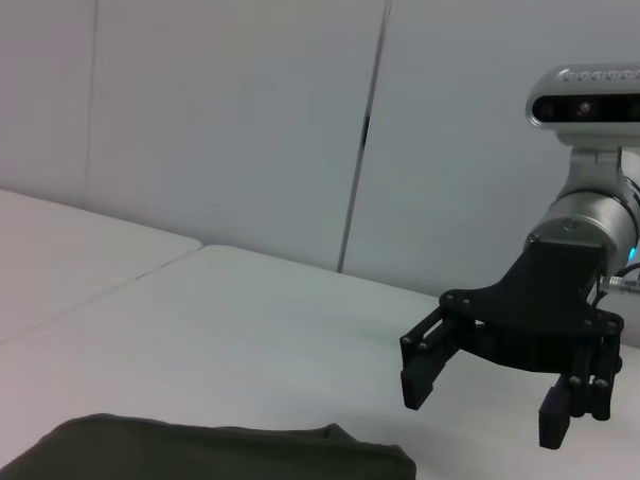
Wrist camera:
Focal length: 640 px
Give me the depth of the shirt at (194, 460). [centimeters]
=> 39.3
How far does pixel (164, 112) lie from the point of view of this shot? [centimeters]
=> 81.1
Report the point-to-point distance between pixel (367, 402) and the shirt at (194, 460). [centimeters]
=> 15.5
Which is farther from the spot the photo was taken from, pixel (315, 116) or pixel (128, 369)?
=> pixel (315, 116)
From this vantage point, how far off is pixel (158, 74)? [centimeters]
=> 80.1
